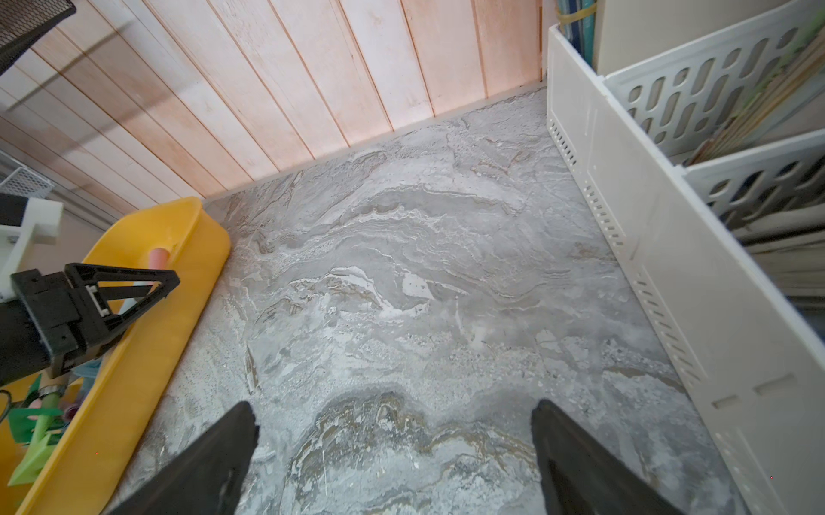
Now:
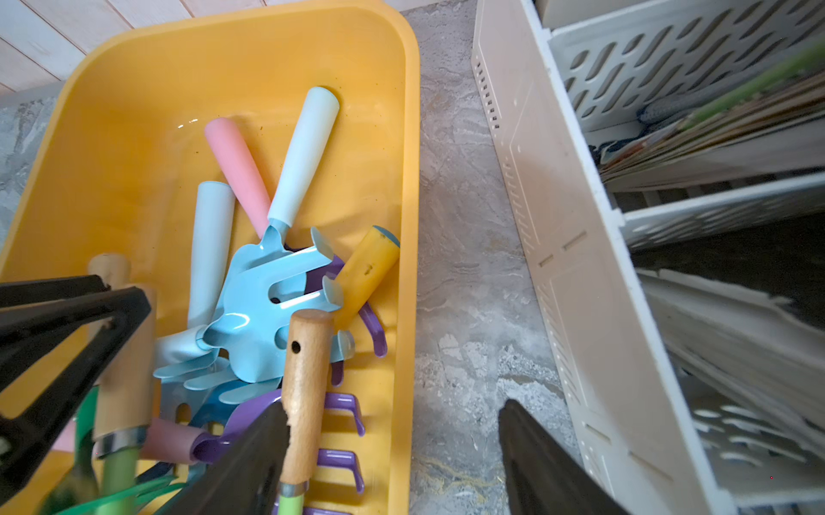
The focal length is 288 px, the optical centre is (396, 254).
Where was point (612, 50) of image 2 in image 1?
[664, 83]
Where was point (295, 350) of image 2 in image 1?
moved
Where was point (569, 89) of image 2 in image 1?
[632, 115]
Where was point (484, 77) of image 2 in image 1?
[558, 131]
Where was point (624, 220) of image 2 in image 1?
[688, 172]
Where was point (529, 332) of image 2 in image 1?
[632, 327]
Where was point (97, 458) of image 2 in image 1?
moved
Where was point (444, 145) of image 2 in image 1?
[528, 184]
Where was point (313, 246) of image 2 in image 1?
moved
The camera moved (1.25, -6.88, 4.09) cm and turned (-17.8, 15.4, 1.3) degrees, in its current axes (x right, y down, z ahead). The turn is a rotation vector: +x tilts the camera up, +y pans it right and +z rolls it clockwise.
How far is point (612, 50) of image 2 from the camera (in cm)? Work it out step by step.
In image 1: (664, 83)
Lens distortion: small, but non-square pixels can throw off triangulation
Depth by eye ≈ 13.7 cm
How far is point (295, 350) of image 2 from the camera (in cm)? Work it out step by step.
In image 1: it moved, so can't triangulate
Depth by eye ≈ 15.0 cm
